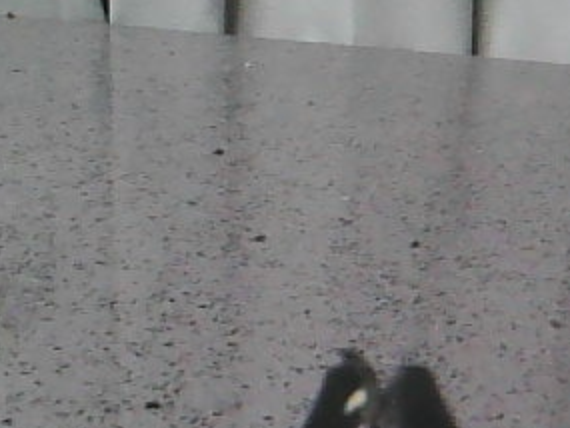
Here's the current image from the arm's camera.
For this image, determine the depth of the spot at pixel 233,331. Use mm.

It's about 322 millimetres away.

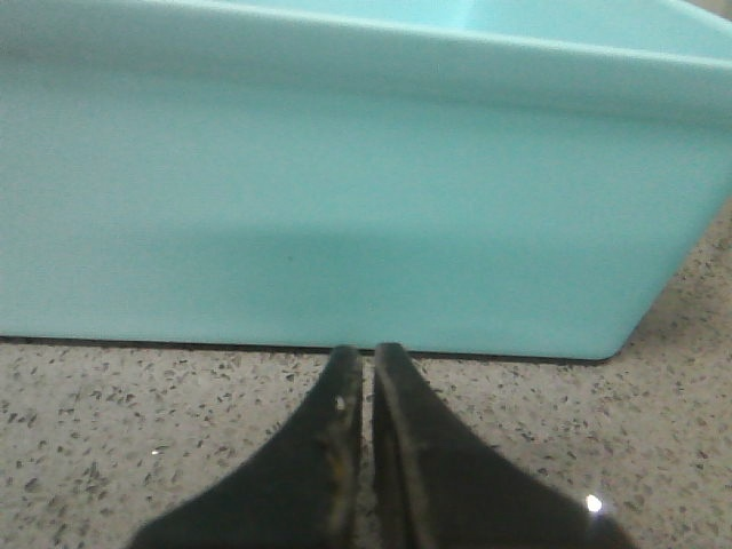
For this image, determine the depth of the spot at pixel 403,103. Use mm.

It's about 123 millimetres away.

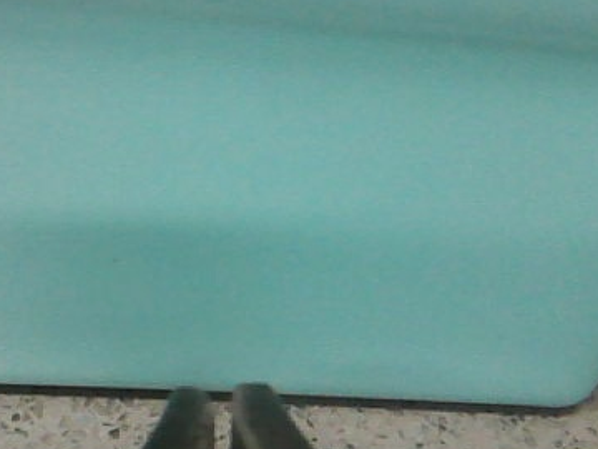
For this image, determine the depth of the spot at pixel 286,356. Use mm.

It's about 167 millimetres away.

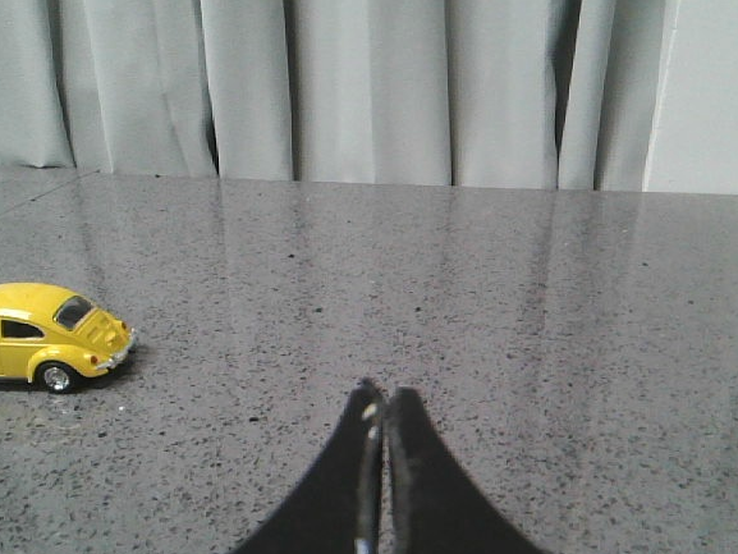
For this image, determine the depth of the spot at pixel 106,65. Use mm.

It's about 606 millimetres away.

